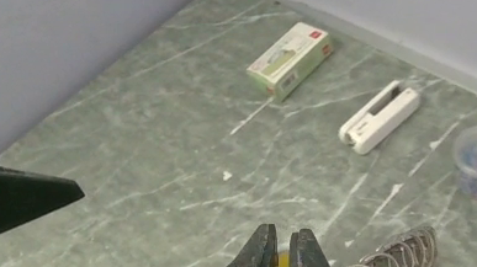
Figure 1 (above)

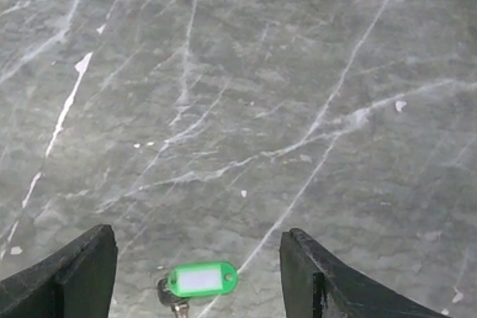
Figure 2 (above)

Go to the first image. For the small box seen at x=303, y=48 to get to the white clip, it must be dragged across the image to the right.
